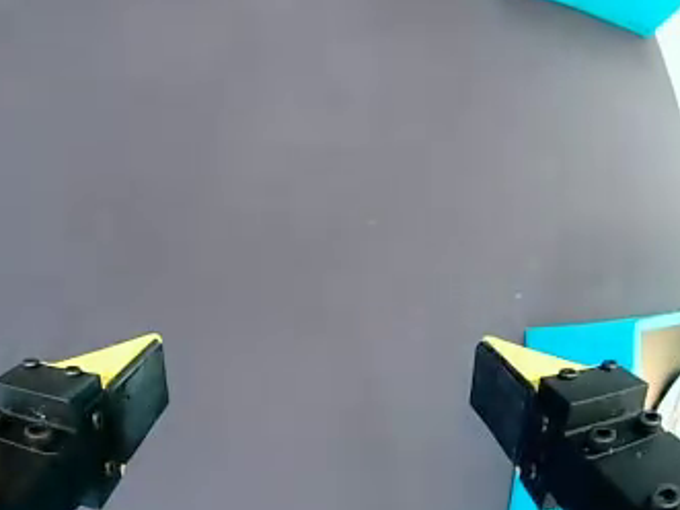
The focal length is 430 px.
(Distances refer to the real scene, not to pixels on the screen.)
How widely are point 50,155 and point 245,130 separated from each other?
18.5 cm

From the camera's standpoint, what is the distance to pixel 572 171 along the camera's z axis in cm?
40.9

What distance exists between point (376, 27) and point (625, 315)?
0.409 m

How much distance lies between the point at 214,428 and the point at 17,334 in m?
0.188

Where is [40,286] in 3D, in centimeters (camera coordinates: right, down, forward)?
(-25.2, 3.7, 30.4)

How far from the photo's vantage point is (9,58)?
32.0 centimetres

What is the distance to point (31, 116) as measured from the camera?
0.320 meters

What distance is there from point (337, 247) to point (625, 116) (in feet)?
1.337

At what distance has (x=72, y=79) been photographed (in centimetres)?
33.2

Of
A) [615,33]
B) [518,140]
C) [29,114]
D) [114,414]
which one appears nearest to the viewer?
[114,414]

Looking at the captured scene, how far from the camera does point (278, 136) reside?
0.359 metres

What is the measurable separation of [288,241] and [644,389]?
0.977ft

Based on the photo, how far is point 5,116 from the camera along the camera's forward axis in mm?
314

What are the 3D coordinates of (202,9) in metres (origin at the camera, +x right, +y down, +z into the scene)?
(-0.138, -0.241, 0.365)

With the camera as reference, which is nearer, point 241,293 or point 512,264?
point 241,293

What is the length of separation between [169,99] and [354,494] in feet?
1.241

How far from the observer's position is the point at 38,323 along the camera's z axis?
30.0 centimetres

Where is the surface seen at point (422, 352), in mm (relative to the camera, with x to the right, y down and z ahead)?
(69, 83, 354)

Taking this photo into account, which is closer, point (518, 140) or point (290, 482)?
point (290, 482)

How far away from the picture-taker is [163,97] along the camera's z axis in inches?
13.62

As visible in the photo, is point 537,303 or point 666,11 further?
point 666,11

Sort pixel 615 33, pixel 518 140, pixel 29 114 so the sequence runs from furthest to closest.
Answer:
pixel 615 33
pixel 518 140
pixel 29 114

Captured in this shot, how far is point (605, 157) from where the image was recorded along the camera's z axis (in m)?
0.423
